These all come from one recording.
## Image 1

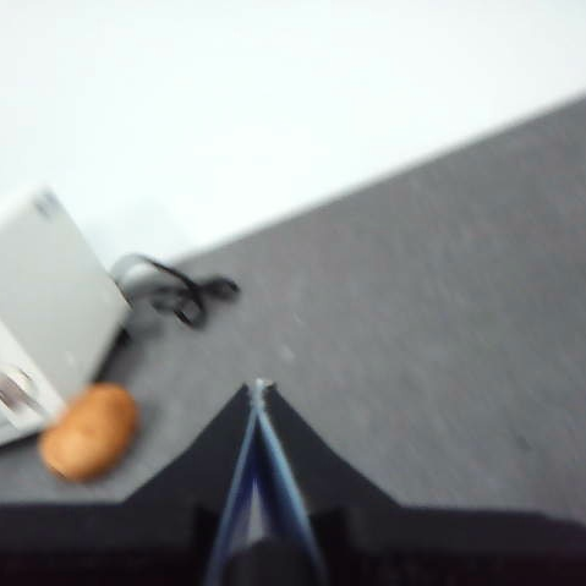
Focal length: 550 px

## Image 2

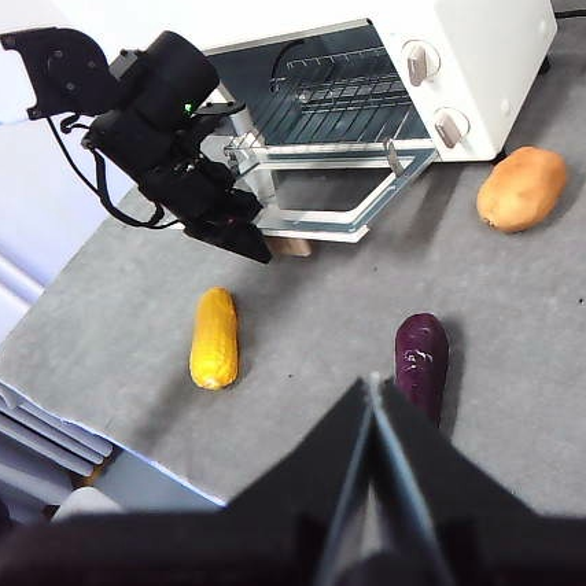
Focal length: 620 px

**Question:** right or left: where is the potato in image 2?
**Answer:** Right.

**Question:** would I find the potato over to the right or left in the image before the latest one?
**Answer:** Left.

